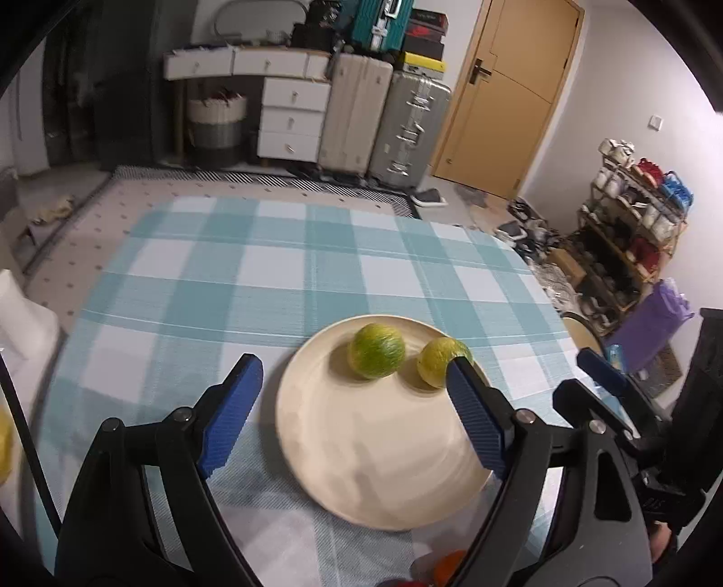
For the surface at <157, 161> versus the surface at <203, 263>, the deeper object is the surface at <157, 161>.
For the surface at <312, 303> versus the surface at <450, 414>, the deeper object is the surface at <312, 303>.
For the surface at <185, 415> versus the surface at <438, 107>, the deeper object is the surface at <438, 107>.
The camera's distance to the surface at <140, 412> comes out to 0.18 meters.
From the surface at <312, 303> to the surface at <140, 412> it is 0.23 meters.
Straight-line distance, the surface at <157, 161> to the surface at <438, 107>: 1.86 meters.
